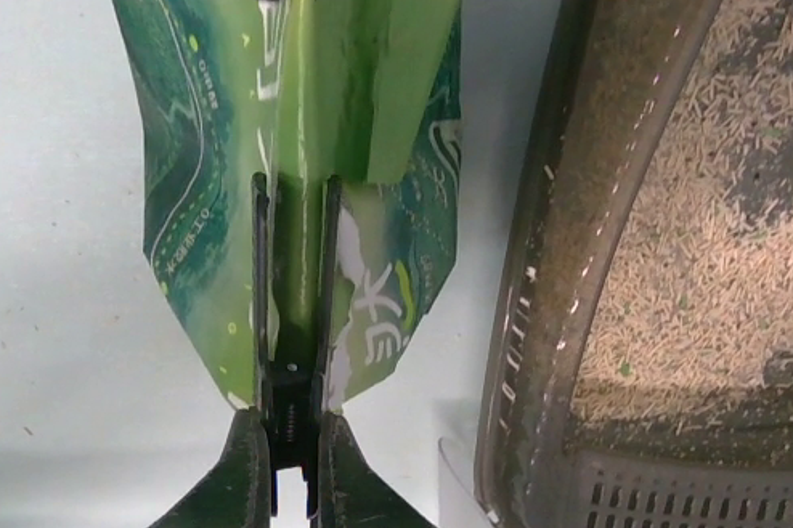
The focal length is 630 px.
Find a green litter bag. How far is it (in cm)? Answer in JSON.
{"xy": [305, 87], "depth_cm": 13.2}
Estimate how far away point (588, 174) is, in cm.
25.2
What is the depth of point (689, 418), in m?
0.382
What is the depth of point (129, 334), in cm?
35.4
